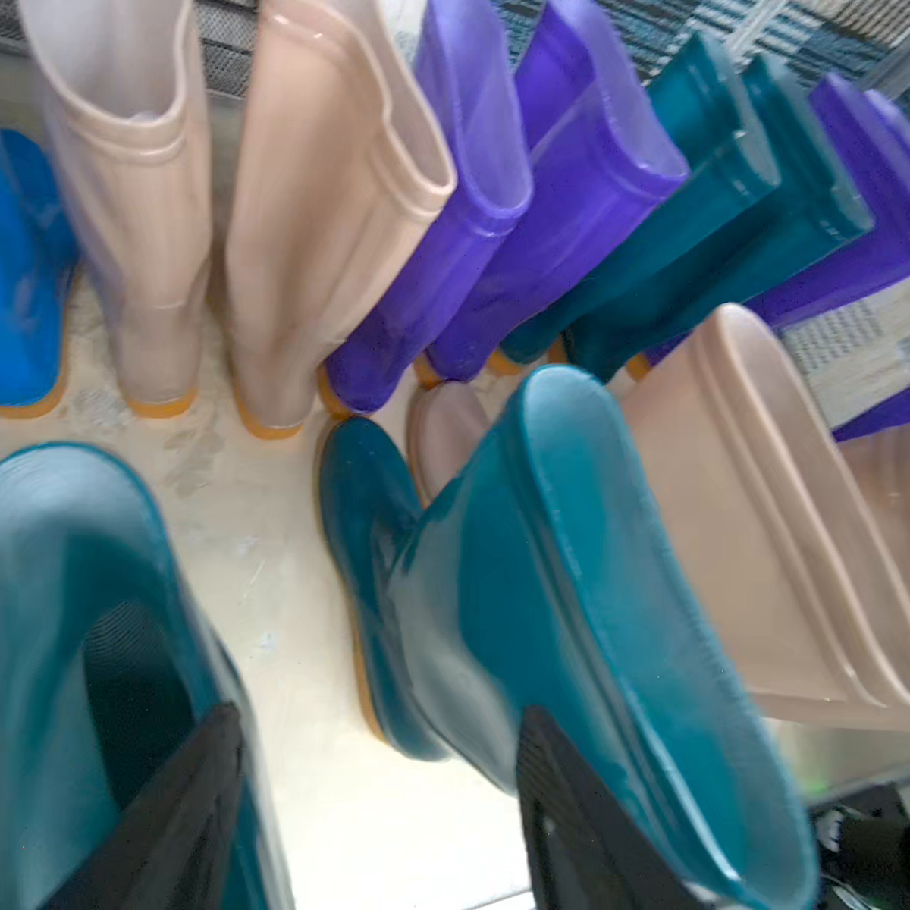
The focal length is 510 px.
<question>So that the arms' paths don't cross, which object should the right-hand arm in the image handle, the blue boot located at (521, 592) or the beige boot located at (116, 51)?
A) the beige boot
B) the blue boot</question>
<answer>B)</answer>
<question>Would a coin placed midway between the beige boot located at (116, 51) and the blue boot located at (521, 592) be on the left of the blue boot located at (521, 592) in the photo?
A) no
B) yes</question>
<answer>B)</answer>
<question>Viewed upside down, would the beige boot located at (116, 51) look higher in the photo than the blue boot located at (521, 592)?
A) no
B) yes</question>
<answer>A)</answer>
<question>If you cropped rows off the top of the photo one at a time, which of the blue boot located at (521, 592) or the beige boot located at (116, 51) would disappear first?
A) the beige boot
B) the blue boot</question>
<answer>A)</answer>
